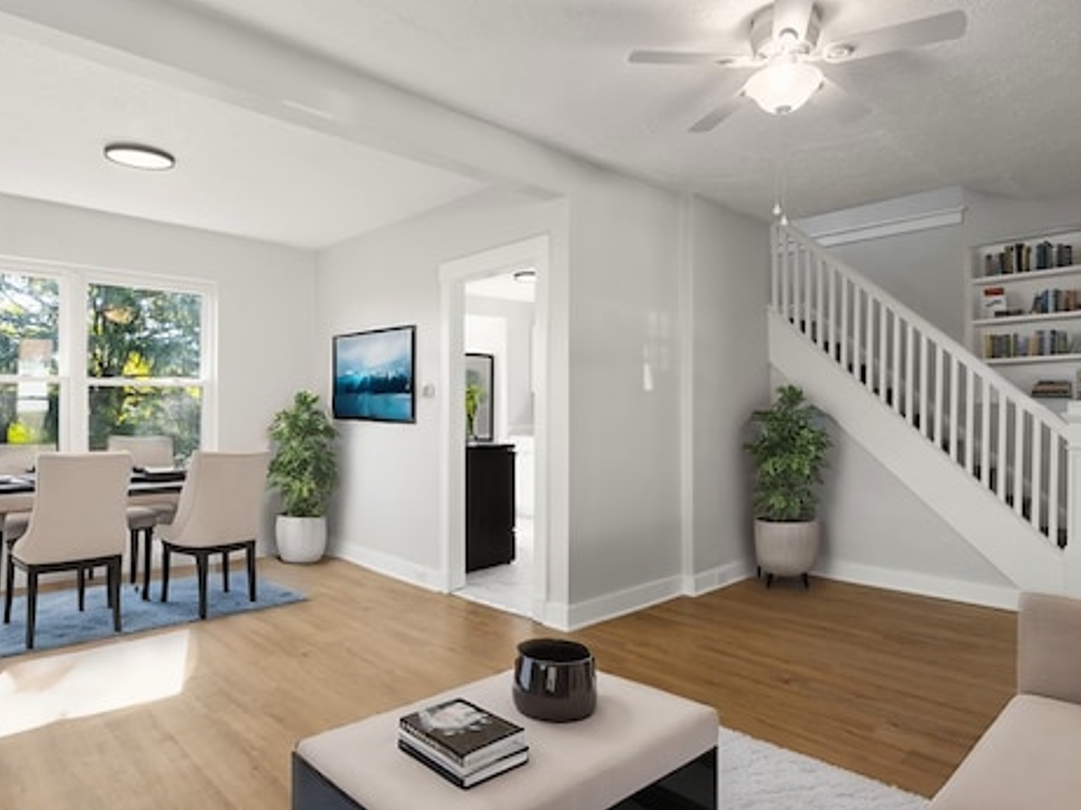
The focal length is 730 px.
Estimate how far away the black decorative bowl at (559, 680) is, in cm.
184.8
